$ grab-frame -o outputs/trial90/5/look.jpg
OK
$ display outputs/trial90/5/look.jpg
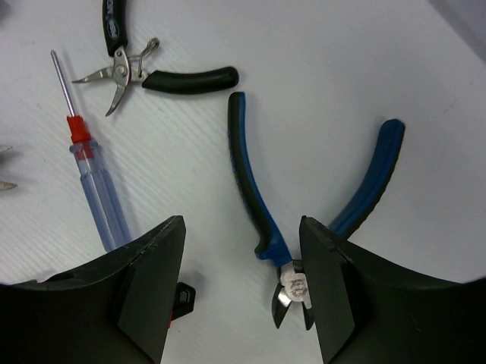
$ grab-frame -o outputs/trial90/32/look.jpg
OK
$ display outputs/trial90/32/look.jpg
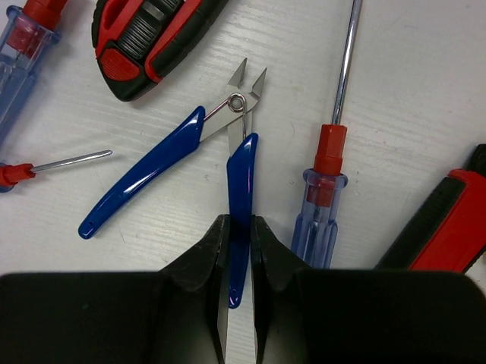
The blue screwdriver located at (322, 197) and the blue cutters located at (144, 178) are 3.4 inches apart.
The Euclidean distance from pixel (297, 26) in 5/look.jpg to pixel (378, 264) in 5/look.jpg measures 6.7 inches.
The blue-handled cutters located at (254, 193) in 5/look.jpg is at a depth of 7.4 inches.
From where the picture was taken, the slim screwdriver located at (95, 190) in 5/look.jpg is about 6.9 inches away.
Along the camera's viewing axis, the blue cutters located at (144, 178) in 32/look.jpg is 5.8 inches out.
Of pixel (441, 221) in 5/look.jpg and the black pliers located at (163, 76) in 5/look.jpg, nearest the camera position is the black pliers located at (163, 76) in 5/look.jpg.
